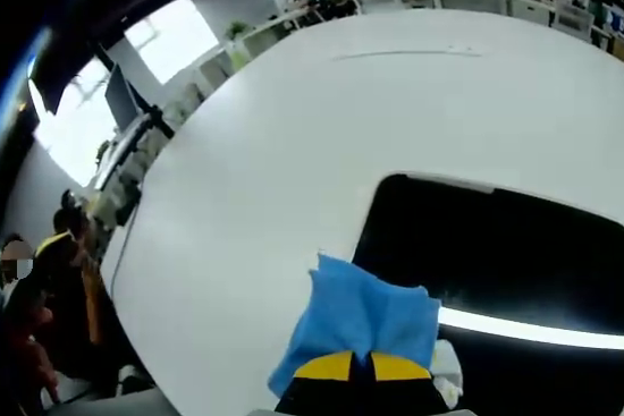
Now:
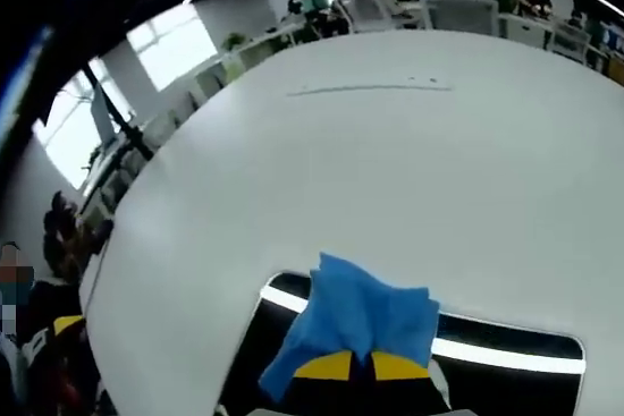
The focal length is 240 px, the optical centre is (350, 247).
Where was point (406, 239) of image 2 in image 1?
[489, 150]
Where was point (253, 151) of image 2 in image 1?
[315, 99]
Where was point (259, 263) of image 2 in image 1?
[359, 173]
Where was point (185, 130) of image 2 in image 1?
[215, 101]
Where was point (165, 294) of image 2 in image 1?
[233, 225]
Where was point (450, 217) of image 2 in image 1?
[515, 138]
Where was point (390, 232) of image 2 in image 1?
[475, 146]
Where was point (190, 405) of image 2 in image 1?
[280, 335]
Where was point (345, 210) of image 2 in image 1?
[432, 131]
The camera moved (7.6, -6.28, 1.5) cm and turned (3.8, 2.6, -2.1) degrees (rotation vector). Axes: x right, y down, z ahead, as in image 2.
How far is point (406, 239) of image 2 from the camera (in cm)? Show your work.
In image 1: (489, 150)
Lens distortion: too large to triangulate
Estimated depth ≈ 16.6 cm
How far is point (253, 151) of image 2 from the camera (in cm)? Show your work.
In image 1: (315, 99)
Lens distortion: too large to triangulate
Estimated depth ≈ 28.7 cm
